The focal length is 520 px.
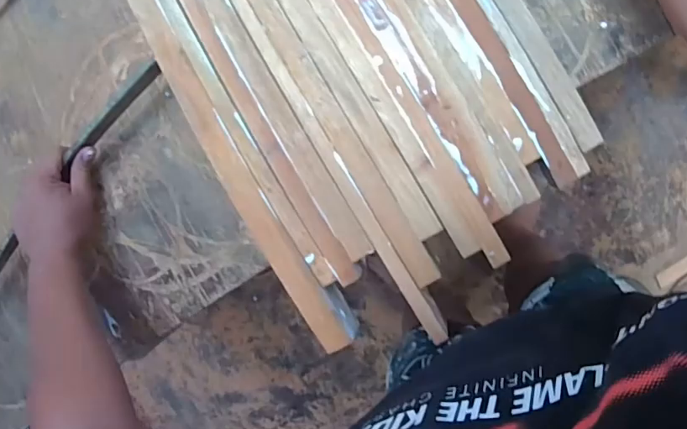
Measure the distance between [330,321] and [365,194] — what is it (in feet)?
0.358

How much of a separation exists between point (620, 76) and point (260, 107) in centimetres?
112.2

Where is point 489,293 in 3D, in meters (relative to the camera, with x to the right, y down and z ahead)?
(0.388, 0.212, 1.332)

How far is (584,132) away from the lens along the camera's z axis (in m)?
0.371

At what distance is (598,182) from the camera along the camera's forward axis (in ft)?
4.089

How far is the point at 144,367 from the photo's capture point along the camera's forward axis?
1.591m

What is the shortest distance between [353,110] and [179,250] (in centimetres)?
26.4

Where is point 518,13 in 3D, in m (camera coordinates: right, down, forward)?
(0.133, -0.161, 0.370)

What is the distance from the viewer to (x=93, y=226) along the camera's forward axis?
55.9 cm

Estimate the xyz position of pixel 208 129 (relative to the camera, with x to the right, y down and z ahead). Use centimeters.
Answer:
(-11.6, -7.2, 42.5)

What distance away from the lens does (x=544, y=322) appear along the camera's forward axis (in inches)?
14.21

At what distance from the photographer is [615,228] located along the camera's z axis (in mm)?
1264

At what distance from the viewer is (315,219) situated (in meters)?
0.419

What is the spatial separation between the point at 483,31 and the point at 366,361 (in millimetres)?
1166

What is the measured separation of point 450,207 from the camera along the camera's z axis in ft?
1.318

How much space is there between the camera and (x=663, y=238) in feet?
4.069
